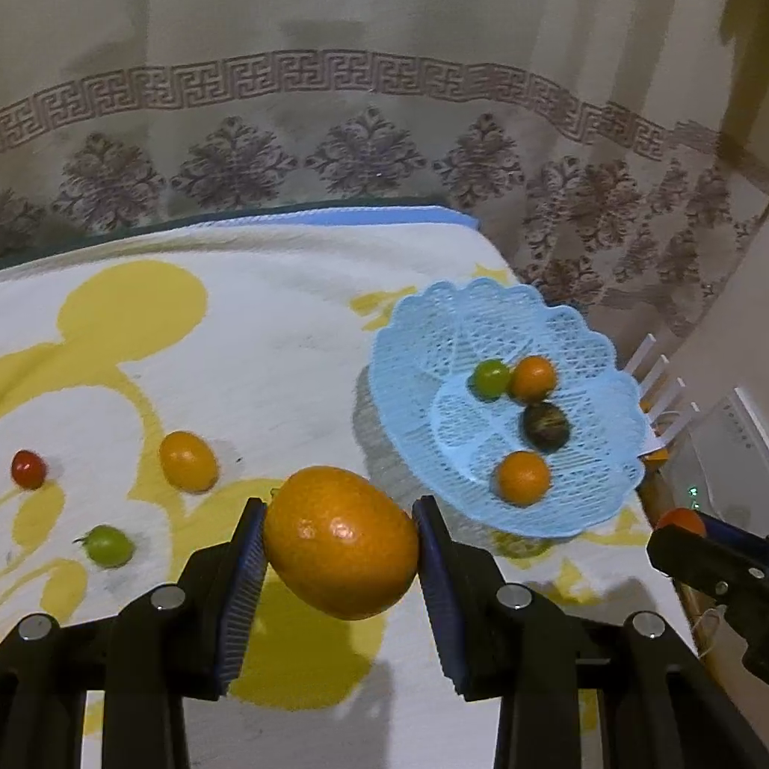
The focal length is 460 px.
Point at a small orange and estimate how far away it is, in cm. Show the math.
Pixel: (189, 462)
Edges: (178, 430), (199, 493)
Span in pixels = √((199 − 178)² + (493 − 430)²) = 66 px
True span ≈ 4.4 cm
Distance = focal length × true span ÷ span in pixels = 460 × 4.4 ÷ 66 = 30.7 cm
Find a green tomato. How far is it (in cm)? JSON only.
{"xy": [107, 547], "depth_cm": 25.3}
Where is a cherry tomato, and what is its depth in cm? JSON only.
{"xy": [28, 468], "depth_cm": 27.6}
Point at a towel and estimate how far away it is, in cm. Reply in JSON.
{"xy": [271, 317], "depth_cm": 39.3}
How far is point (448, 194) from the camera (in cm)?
55.6
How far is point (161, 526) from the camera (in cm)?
28.5
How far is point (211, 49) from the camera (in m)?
0.34
